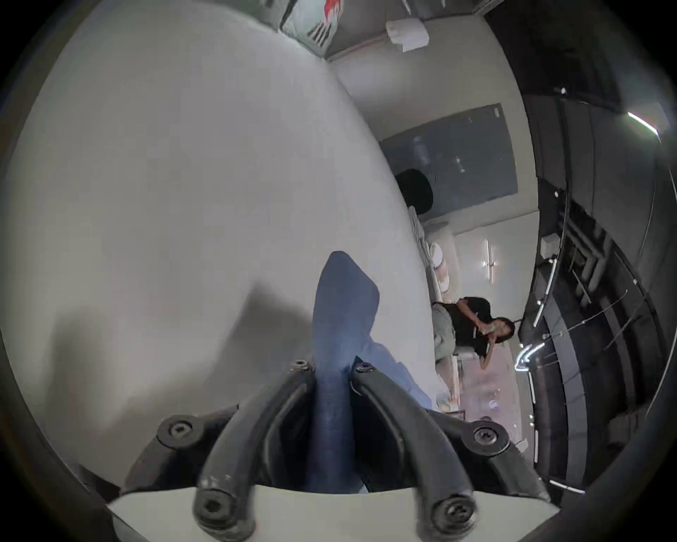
* **depth of the spot at pixel <445, 348>:** 1.100 m
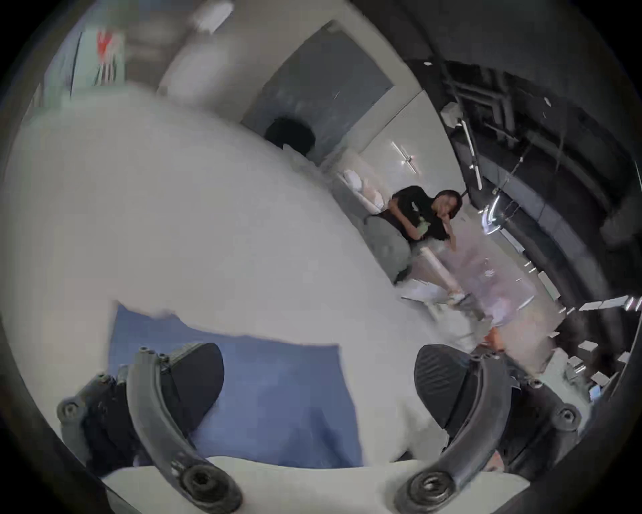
* **depth of the spot at pixel <351, 110>:** 2.349 m
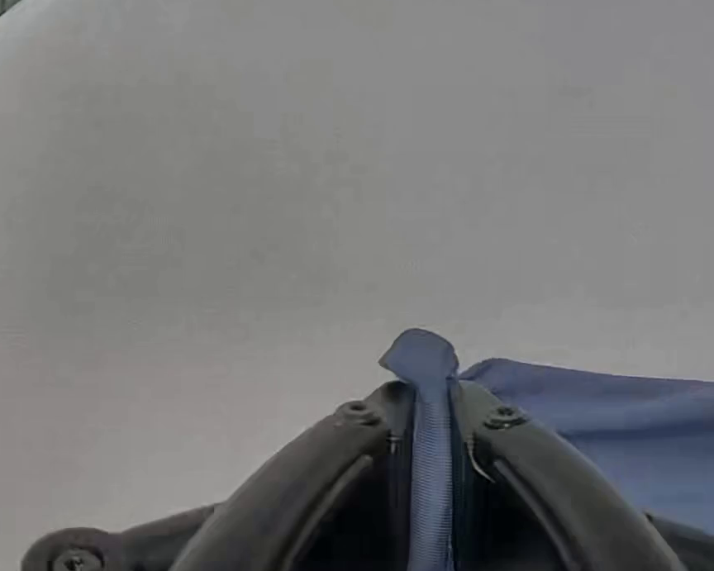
* **depth of the spot at pixel <286, 300>:** 0.199 m
